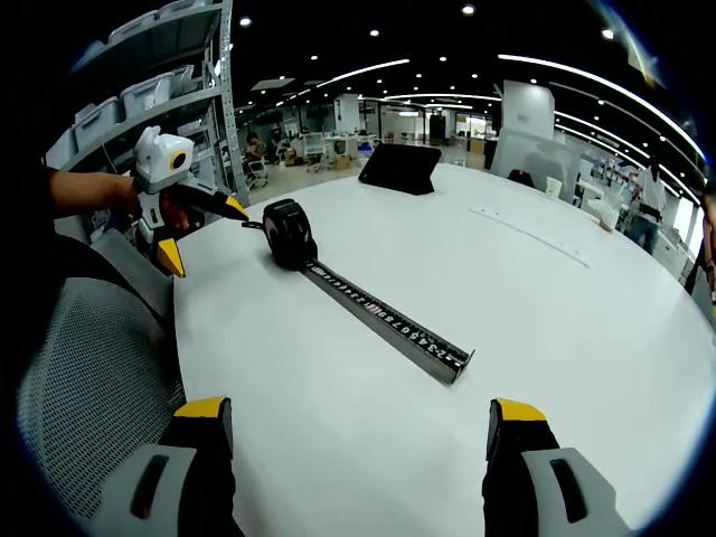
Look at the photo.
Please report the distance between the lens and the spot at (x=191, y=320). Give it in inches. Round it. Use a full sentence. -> Seen from the camera, the spot at (x=191, y=320) lies at a depth of 9 inches.
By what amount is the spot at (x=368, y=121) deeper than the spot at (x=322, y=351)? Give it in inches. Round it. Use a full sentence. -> The depth of the spot at (x=368, y=121) exceeds that of the spot at (x=322, y=351) by 178 inches.
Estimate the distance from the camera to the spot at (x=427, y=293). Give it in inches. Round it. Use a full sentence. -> From where the picture was taken, the spot at (x=427, y=293) is about 10 inches away.
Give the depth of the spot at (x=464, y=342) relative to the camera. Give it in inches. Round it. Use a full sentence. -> Relative to the camera, the spot at (x=464, y=342) sits at a depth of 8 inches.
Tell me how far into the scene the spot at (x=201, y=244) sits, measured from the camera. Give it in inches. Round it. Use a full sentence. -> Seen from the camera, the spot at (x=201, y=244) lies at a depth of 16 inches.
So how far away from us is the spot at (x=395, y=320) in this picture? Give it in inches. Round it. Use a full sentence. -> Seen from the camera, the spot at (x=395, y=320) lies at a depth of 8 inches.
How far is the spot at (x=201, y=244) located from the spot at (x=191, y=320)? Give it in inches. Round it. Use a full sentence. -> Between the spot at (x=201, y=244) and the spot at (x=191, y=320), the distance is 10 inches.
